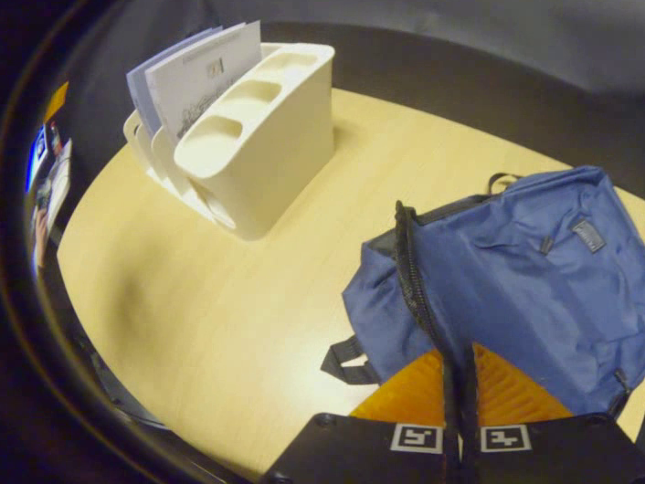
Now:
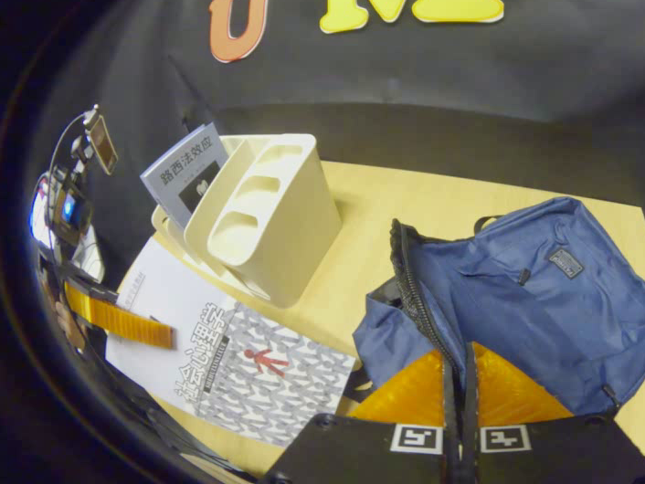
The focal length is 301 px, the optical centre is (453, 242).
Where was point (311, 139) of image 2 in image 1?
[328, 50]
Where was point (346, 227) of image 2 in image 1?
[338, 156]
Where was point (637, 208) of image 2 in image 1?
[643, 201]
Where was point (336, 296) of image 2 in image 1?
[314, 234]
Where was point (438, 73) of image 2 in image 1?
[487, 17]
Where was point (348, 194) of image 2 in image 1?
[347, 122]
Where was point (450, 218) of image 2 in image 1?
[457, 164]
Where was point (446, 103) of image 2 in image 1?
[484, 48]
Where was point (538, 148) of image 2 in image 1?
[567, 115]
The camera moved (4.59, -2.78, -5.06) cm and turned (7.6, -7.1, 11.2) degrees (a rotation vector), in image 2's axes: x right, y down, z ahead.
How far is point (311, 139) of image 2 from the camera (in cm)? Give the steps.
Same point in image 1: (328, 50)
Lens distortion: too large to triangulate
Depth: about 38.8 cm
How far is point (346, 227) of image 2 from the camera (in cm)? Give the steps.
Same point in image 1: (338, 156)
Lens distortion: too large to triangulate
Depth: about 51.8 cm
